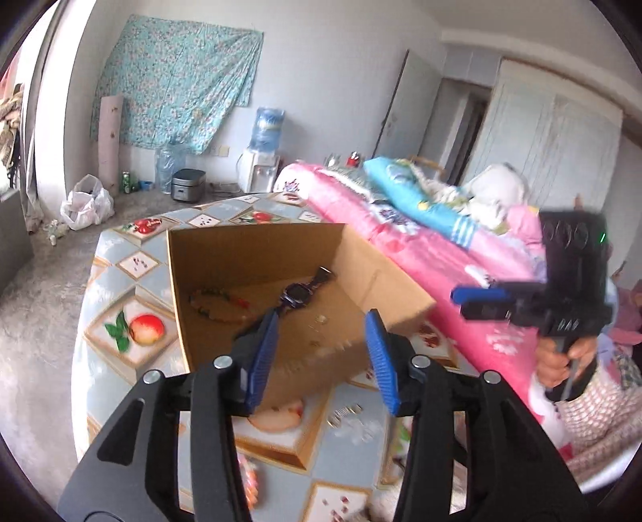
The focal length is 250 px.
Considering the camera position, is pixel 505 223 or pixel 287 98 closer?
pixel 505 223

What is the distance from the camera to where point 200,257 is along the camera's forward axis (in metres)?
0.324

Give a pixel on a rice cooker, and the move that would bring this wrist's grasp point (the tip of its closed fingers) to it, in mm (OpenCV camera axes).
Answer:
(187, 191), offset (-963, -498, 1403)

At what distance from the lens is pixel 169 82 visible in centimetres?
127.8

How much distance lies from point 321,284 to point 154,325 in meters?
0.296

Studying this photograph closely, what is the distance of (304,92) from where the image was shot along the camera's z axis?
189.1cm

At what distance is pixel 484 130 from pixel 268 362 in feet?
10.444

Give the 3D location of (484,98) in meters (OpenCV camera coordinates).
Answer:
(2.389, -2.319, 2.494)

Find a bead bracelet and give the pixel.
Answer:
(216, 306)

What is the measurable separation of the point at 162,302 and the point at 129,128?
1944 mm

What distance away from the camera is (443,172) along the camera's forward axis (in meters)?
2.068

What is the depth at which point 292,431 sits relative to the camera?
221 millimetres

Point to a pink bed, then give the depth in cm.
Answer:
(421, 249), 64.7 cm

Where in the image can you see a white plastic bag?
(86,203)

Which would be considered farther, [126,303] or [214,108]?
[214,108]

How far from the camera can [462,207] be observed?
101.8 cm

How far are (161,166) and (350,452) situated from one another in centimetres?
206.3

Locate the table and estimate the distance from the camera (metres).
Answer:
(132, 277), 0.319 metres

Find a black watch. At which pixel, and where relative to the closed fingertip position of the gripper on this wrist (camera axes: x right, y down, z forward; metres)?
(299,293), offset (-0.038, 0.026, 0.268)

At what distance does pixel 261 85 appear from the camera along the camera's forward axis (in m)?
1.692

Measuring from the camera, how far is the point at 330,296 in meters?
0.435

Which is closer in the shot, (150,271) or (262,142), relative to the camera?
(150,271)

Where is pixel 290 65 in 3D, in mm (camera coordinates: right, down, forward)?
(-284, -1674, 1676)
